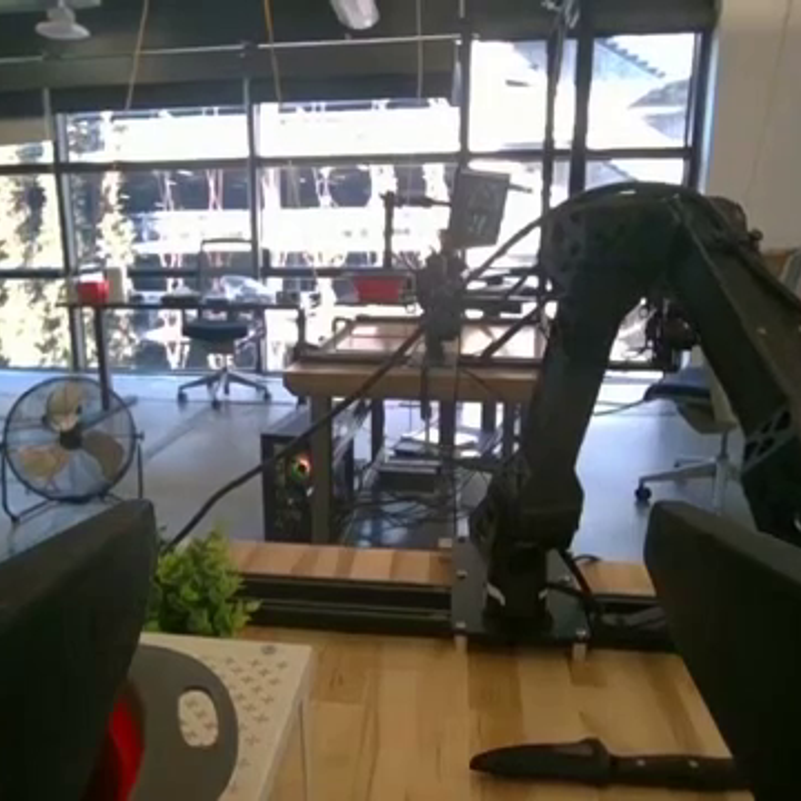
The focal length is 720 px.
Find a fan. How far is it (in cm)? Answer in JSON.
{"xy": [70, 437], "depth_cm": 312.4}
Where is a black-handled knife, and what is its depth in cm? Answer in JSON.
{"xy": [579, 759], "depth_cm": 50.6}
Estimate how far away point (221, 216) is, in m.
4.58
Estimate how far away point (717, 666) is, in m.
0.09
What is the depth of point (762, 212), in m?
3.94
